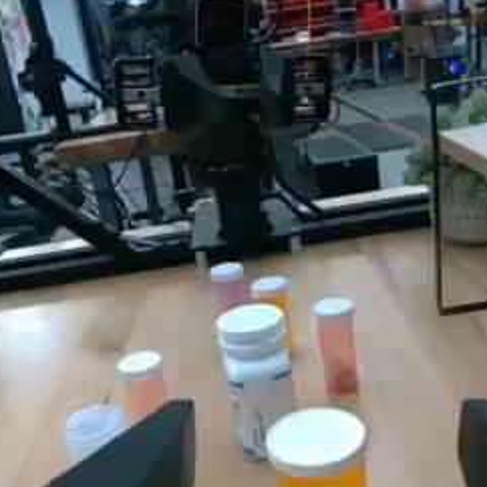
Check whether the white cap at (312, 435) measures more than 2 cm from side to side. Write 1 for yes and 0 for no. 1
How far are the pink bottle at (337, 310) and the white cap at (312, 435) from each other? Around 14.6 cm
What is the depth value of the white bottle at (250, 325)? Around 36.9 cm
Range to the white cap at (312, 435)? Around 29.4 cm
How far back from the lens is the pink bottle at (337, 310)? Around 42.5 cm
